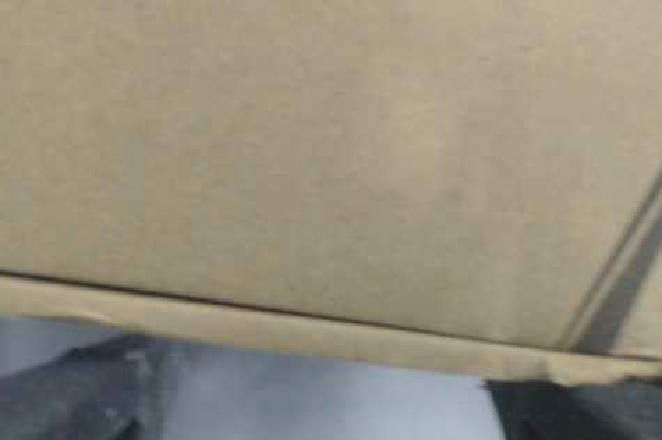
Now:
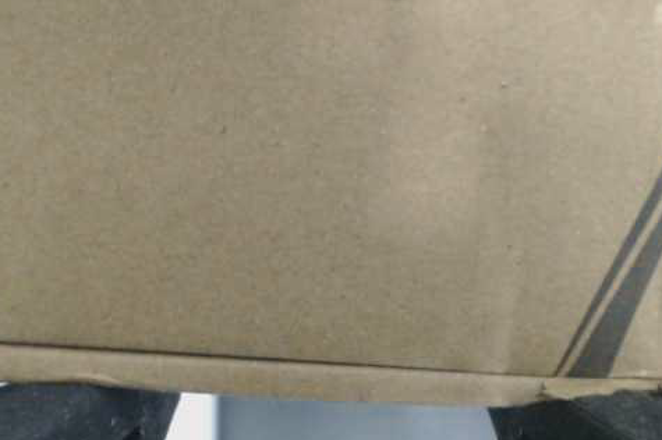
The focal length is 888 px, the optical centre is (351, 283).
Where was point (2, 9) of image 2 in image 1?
out of view
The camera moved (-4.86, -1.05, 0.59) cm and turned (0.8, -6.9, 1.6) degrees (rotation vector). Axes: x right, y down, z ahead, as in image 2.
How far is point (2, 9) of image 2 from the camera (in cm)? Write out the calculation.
Match in image 1: out of view, so can't triangulate
Depth: about 10.9 cm
